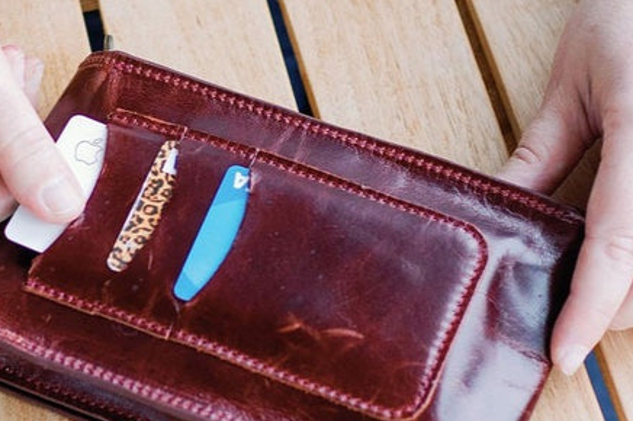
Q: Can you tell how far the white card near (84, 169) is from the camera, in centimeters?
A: approximately 67 cm
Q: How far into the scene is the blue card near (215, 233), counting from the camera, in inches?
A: approximately 26 in
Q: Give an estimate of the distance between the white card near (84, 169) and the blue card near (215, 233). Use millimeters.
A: approximately 51 mm
